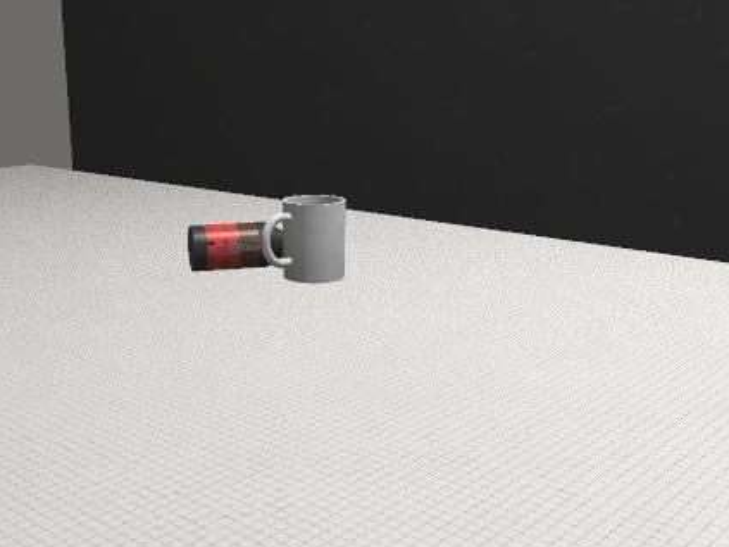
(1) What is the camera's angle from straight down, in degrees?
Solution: 77 deg
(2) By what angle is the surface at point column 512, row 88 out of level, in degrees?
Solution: 90 deg
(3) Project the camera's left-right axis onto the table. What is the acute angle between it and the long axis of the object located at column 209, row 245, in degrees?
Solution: 19 deg
